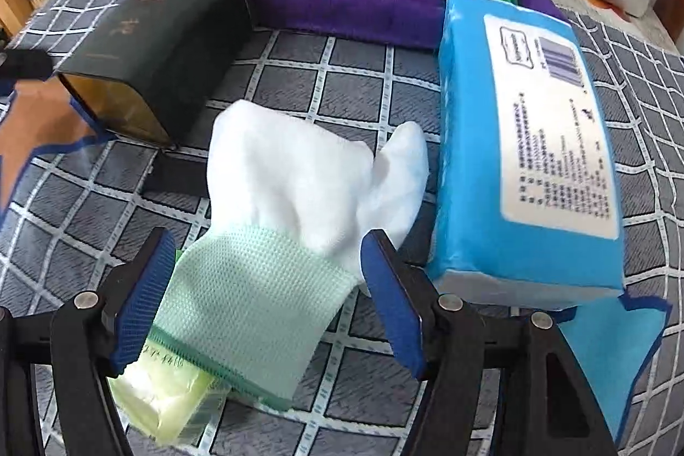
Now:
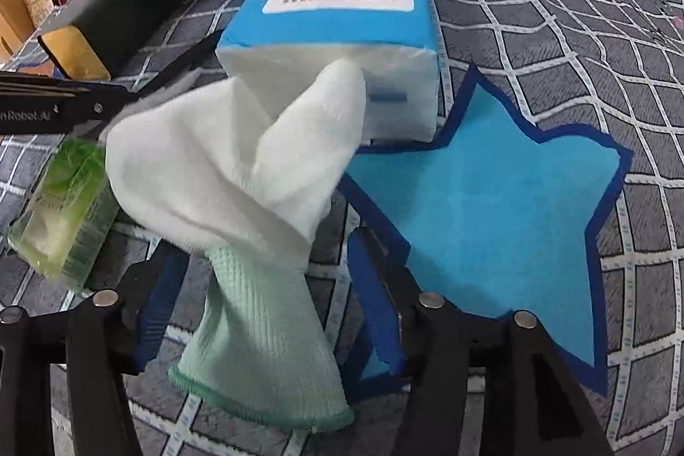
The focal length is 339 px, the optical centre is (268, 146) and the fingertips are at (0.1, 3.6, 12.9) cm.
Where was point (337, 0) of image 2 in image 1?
[567, 211]
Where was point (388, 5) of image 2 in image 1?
[605, 230]
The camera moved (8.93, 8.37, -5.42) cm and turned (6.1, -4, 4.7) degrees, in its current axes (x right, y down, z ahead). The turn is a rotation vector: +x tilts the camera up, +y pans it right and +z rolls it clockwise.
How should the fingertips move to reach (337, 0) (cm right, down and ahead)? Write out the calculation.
Match in image 1: (567, 211)
Lens distortion: too large to triangulate
Estimated depth ≈ 12.9 cm
Right of the camera ≈ 2.8 cm
Down from the camera ≈ -6.0 cm
From the fingertips = (right, down, depth) − fingertips = (2.8, -6.0, 12.9) − (0.1, 3.6, 12.9) = (2.7, -9.6, 0.0) cm
Would closing now pinch that exact spot? no
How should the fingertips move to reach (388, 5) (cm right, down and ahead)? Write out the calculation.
Match in image 1: (605, 230)
Lens distortion: too large to triangulate
Estimated depth ≈ 11.9 cm
Right of the camera ≈ 4.7 cm
Down from the camera ≈ -5.5 cm
From the fingertips = (right, down, depth) − fingertips = (4.7, -5.5, 11.9) − (0.1, 3.6, 12.9) = (4.6, -9.1, -1.0) cm
Would closing now pinch that exact spot? no
